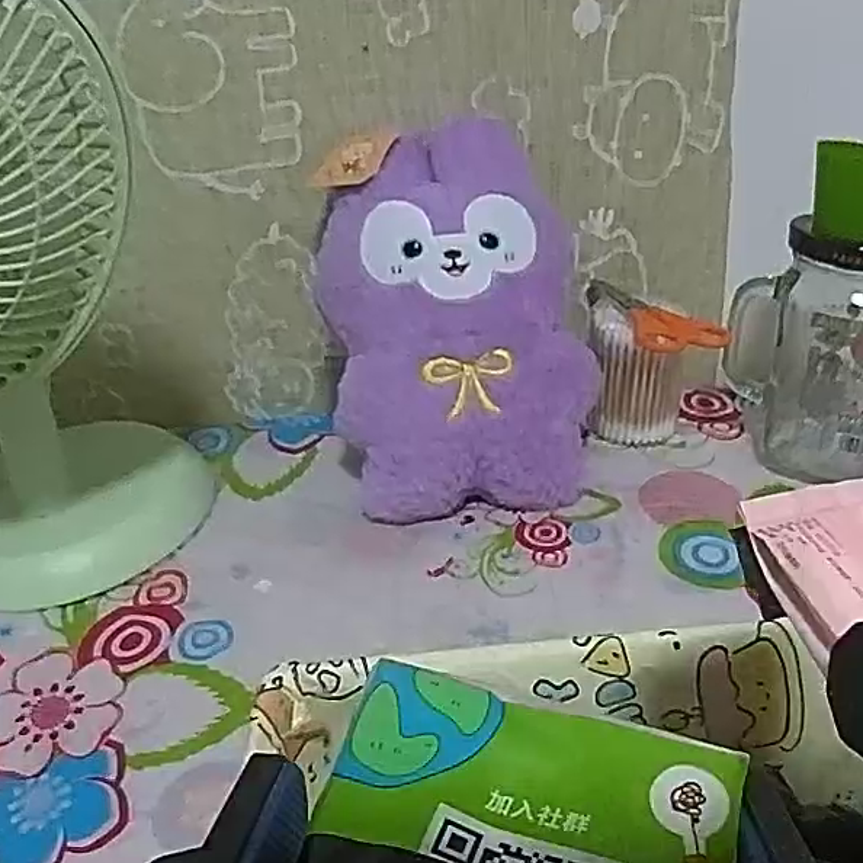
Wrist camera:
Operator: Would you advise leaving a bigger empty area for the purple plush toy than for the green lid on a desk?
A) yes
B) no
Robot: A) yes
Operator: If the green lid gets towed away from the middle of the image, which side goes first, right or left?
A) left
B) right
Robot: B) right
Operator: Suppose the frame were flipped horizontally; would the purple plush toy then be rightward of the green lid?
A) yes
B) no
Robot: A) yes
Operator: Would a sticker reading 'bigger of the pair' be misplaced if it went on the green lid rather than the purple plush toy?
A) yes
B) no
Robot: A) yes
